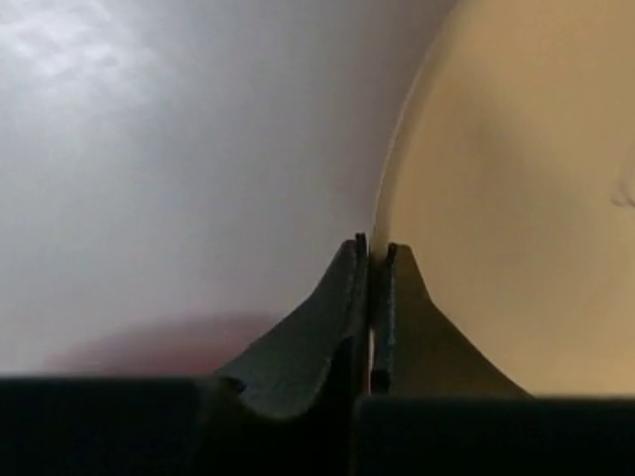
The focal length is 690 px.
Seen from the camera, the spot at x=244, y=332 lies at a depth of 21.9 cm.
Seen from the camera, the spot at x=226, y=39 lies at a depth of 17.5 cm.
Seen from the camera, the spot at x=625, y=348 lies at a depth of 20.9 cm.
Seen from the camera, the spot at x=607, y=113 lies at a depth of 16.6 cm.
